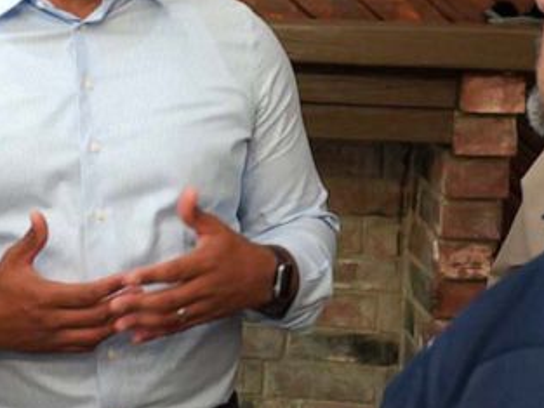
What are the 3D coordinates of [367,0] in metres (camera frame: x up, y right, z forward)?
(0.44, 0.20, 3.05)

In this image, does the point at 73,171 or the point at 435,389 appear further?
the point at 73,171

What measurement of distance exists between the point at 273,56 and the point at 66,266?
18.7 inches

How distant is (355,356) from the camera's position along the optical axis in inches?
127

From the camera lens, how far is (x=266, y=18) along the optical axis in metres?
2.97

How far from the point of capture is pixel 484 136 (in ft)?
9.48

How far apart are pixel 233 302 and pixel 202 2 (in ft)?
1.62

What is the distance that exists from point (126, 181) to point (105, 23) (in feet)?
0.83

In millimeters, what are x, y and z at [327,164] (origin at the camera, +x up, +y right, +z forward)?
(89, 120, 3135)

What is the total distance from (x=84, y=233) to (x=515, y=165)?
144 centimetres

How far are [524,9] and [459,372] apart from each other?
2148 mm

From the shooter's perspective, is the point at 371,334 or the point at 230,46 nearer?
the point at 230,46

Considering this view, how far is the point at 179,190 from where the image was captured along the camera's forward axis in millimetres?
2034

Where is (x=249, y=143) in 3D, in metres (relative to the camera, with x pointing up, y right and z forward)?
(0.09, -0.04, 2.15)

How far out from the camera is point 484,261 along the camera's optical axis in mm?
2910

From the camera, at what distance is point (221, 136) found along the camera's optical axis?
2.08 m

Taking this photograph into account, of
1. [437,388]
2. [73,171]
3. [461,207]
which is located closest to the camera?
[437,388]

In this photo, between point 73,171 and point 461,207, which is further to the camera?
point 461,207

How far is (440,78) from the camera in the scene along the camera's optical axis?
288cm

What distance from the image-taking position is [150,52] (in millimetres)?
2085

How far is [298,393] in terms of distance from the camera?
10.6 feet

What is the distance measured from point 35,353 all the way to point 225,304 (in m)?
0.28

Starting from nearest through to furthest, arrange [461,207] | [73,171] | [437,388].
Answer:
1. [437,388]
2. [73,171]
3. [461,207]
